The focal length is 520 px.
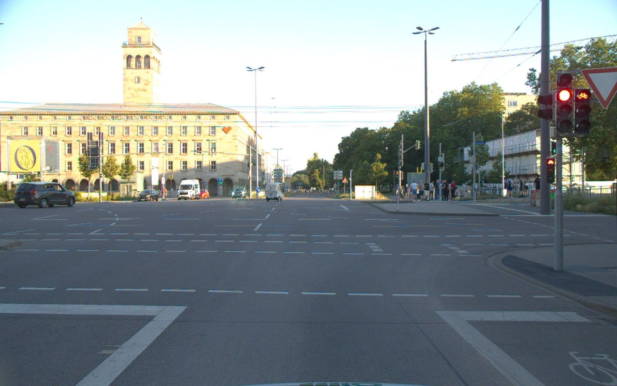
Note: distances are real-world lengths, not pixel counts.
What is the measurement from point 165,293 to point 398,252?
6.57 m

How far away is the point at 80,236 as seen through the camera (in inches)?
623

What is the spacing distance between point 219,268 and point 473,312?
4.96 meters

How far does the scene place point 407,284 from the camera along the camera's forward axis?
8.45m

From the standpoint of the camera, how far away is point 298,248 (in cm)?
1300

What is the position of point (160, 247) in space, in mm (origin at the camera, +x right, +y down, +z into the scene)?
(-3844, 1371, 13051)

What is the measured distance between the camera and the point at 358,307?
6.88m

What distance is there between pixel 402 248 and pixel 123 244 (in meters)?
7.29

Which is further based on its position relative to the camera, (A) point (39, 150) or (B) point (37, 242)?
(A) point (39, 150)

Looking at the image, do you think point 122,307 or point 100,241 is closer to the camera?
point 122,307

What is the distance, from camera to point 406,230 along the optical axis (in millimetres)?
17803

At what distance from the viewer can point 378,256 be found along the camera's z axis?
1173 cm

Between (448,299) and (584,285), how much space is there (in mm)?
2605

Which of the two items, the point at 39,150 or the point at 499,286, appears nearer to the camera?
the point at 499,286

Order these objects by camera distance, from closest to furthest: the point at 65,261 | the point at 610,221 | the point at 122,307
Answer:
the point at 122,307 → the point at 65,261 → the point at 610,221

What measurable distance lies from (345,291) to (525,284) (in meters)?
3.17

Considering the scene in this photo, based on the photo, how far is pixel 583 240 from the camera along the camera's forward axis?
1510 cm

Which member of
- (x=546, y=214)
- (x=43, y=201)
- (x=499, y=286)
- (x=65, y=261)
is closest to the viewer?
(x=499, y=286)

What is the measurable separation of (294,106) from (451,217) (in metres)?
16.5

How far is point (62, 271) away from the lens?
9.38 m

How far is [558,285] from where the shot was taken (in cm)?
848

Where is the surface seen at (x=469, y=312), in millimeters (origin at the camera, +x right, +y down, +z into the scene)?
(2014, 1506, 6684)

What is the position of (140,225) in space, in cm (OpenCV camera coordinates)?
(-660, 128, 1978)
